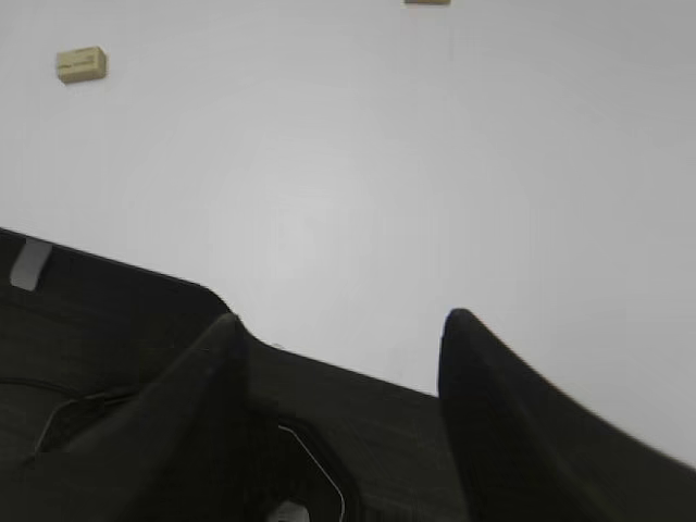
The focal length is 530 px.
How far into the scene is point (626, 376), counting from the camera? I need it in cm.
30

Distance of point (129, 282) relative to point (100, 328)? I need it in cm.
10

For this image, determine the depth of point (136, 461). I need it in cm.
7

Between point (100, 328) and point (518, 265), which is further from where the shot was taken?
point (100, 328)

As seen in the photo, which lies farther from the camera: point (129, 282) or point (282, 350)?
point (129, 282)

